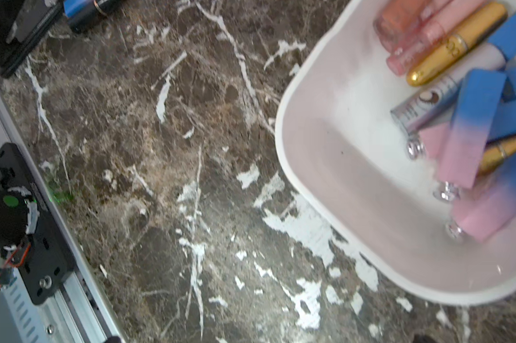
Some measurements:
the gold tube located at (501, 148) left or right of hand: Right
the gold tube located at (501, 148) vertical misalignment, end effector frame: 0.3 cm up
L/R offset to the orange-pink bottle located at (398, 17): 9.2 cm to the right
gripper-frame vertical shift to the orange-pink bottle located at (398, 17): 7.5 cm up
